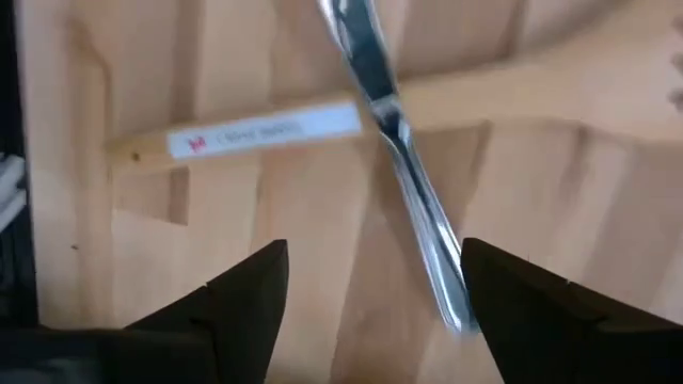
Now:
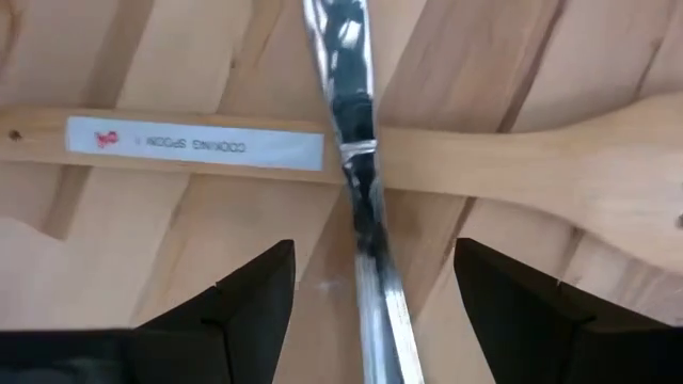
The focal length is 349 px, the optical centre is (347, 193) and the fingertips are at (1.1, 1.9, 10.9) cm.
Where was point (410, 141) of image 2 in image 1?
[427, 87]
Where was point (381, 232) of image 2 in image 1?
[419, 167]
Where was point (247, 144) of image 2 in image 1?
[299, 122]
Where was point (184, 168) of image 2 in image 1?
[256, 151]
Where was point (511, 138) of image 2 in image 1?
[512, 63]
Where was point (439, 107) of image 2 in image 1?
[447, 49]
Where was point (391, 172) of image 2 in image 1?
[416, 116]
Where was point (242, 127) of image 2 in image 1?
[293, 110]
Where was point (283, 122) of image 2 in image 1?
[321, 96]
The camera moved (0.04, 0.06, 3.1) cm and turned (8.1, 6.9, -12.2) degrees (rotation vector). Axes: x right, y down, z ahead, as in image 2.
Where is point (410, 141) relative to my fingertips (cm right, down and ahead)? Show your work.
In image 1: (427, 87)
Lens distortion: small
With the camera's turn undone = (427, 87) rotated by (-8.1, -6.9, 12.2) degrees = (397, 154)
Parallax in x = 397 − 410 = -13 px
Pixels from centre = 397 − 347 = 50 px
Depth = (focal length × move right − pixels from centre × move ahead) ÷ parallax = (349 × 0.04 − 50 × 3.1) ÷ (-13) = (13.96 − 155) ÷ (-13) = -141.04 ÷ (-13) = 10.8 cm
Right of the camera = (x − centre x) × depth ÷ focal length = (410 − 347) × 10.8 ÷ 349 = 1.9 cm
Down from the camera = (y − centre y) × depth ÷ focal length = (141 − 193) × 10.8 ÷ 349 = -1.6 cm
From the fingertips = (right, down, depth) − fingertips = (1.9, -1.6, 10.8) − (1.1, 1.9, 10.9) = (0.8, -3.5, -0.1) cm
If I closed now, would that point be between the fingertips? no
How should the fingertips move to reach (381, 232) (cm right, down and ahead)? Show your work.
In image 1: (419, 167)
Lens distortion: small
With the camera's turn undone = (419, 167) rotated by (-8.1, -6.9, 12.2) degrees = (375, 227)
Parallax in x = 375 − 381 = -6 px, too small to triangulate
Estimated depth ≈ 12.4 cm
Right of the camera = (x − centre x) × depth ÷ focal length = (381 − 347) × 12.4 ÷ 349 = 1.2 cm
Down from the camera = (y − centre y) × depth ÷ focal length = (232 − 193) × 12.4 ÷ 349 = 1.4 cm
From the fingertips = (right, down, depth) − fingertips = (1.2, 1.4, 12.4) − (1.1, 1.9, 10.9) = (0.1, -0.5, 1.5) cm
If I closed now, would that point be between the fingertips? no
